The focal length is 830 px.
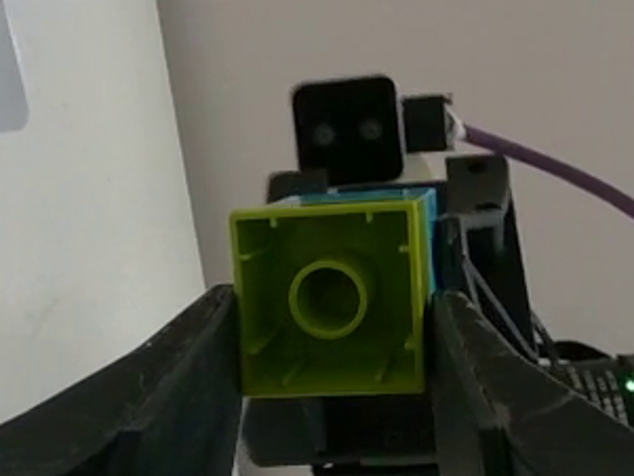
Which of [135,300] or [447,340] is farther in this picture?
[135,300]

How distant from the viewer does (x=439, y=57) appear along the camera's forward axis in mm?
761

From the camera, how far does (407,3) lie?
764 millimetres

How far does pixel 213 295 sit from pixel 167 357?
0.109 ft

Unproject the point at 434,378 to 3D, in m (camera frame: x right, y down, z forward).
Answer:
(0.019, 0.022, 0.130)

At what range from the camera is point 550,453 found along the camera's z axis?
7.4 centimetres

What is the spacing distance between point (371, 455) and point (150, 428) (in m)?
0.151

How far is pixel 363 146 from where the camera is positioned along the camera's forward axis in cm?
31.2

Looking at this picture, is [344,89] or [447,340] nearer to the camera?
[447,340]

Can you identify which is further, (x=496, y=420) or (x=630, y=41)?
(x=630, y=41)

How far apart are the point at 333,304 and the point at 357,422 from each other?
94 mm

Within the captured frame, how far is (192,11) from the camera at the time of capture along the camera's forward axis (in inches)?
31.45

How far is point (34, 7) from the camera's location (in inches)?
20.36

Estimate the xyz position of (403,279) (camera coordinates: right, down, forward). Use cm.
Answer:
(1.5, 0.7, 14.1)

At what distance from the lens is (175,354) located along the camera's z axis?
10.9cm

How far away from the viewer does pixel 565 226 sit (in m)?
0.746

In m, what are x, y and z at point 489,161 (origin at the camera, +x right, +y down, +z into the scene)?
(0.058, -0.026, 0.272)

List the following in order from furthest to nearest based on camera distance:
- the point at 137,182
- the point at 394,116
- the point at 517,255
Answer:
the point at 137,182 → the point at 394,116 → the point at 517,255

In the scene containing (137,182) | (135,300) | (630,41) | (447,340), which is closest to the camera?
(447,340)

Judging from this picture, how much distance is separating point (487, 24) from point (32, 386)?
0.515 meters

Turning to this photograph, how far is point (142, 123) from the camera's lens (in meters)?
0.673

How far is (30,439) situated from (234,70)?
73.6 centimetres

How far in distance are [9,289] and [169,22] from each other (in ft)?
1.422
